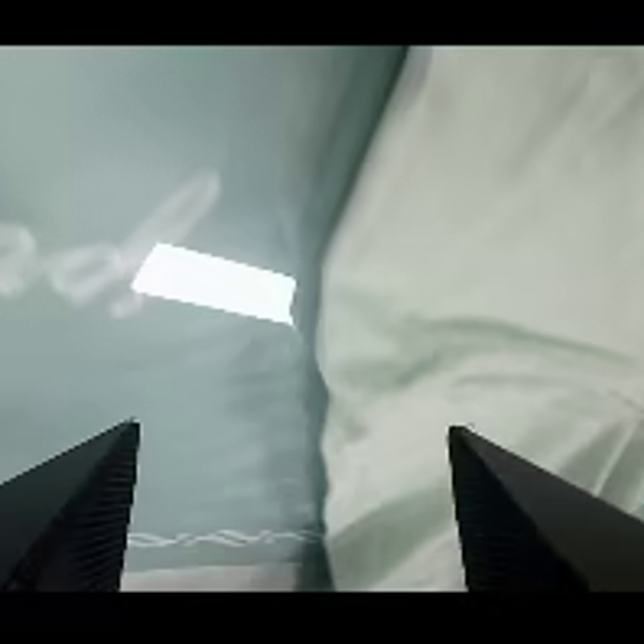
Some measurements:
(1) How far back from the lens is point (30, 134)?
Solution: 0.165 metres
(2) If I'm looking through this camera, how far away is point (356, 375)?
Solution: 0.264 metres
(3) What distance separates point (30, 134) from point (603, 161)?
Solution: 0.162 metres
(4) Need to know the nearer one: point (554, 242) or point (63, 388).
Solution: point (63, 388)
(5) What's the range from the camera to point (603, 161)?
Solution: 0.236 metres
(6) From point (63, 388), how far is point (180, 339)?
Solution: 0.036 metres
